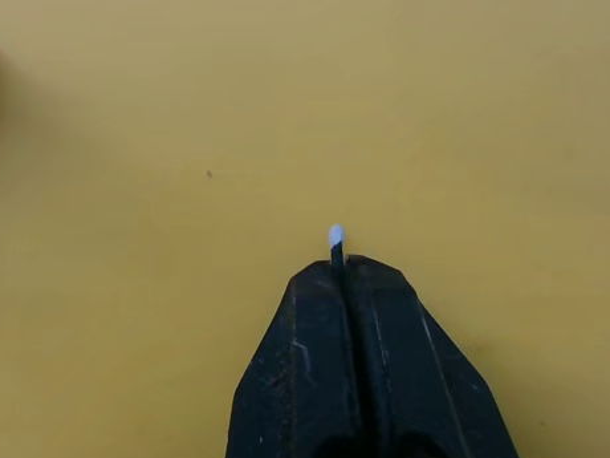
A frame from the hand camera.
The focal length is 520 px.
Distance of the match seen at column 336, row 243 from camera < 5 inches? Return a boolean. True
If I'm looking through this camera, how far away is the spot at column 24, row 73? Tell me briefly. I'd say 5.9 inches.
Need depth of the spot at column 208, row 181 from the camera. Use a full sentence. The camera is 4.6 inches from the spot at column 208, row 181.
